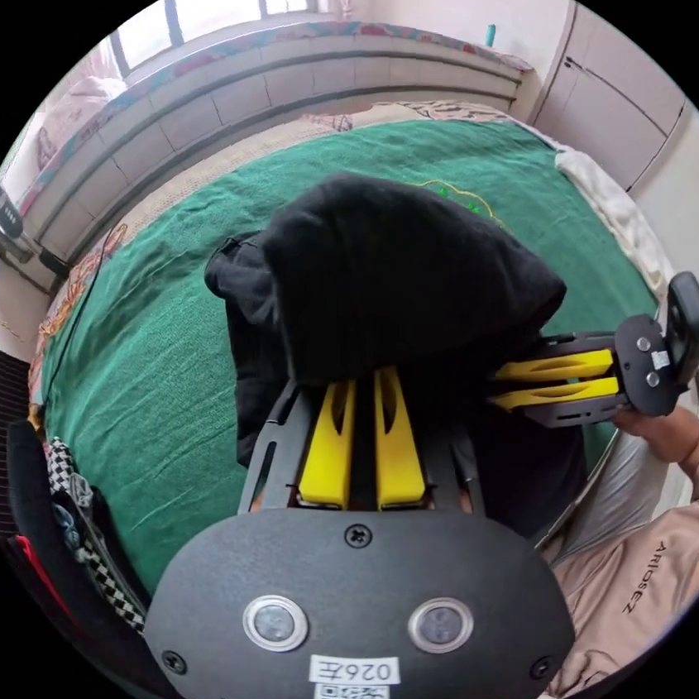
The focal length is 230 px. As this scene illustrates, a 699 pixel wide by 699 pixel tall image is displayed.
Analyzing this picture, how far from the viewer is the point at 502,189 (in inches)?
14.79

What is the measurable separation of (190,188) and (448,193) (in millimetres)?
617

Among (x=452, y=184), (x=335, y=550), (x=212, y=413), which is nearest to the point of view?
(x=335, y=550)

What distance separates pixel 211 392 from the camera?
27.0 cm

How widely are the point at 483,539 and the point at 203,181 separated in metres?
0.751

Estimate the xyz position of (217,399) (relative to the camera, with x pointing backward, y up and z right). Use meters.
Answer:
(-0.267, -0.062, -0.169)

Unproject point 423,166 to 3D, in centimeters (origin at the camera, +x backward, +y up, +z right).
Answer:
(-40.0, 39.9, 15.3)

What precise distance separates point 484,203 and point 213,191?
1.813 ft

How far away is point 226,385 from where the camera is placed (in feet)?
0.889

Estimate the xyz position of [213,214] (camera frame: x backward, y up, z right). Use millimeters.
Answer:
(-364, 259, -265)

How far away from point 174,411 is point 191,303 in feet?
0.544

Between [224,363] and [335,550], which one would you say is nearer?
[335,550]

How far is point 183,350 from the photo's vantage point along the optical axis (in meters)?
0.291

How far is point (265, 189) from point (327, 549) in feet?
1.675

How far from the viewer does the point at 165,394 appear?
0.273m

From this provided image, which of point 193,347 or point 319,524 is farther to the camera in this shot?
point 193,347

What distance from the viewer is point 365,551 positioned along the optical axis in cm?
4.1

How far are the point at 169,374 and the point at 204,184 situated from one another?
48.6 centimetres

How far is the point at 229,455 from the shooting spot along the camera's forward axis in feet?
0.806

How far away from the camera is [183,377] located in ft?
0.915

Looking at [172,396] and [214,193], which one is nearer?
[172,396]

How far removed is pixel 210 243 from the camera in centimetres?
35.2

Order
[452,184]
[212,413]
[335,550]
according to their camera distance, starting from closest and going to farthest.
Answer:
1. [335,550]
2. [212,413]
3. [452,184]
